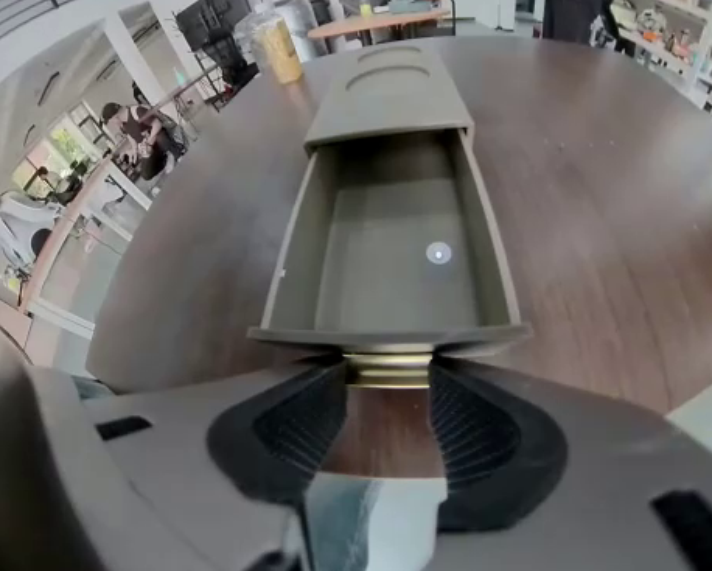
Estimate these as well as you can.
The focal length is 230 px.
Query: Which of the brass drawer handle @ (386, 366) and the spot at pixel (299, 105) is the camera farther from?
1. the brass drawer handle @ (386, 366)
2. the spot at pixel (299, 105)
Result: 2
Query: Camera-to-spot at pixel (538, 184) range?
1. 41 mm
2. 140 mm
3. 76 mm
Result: 2
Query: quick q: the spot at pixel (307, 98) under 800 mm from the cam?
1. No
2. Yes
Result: 2
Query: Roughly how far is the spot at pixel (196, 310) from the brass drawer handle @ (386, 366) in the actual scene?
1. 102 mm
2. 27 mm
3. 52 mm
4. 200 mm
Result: 4
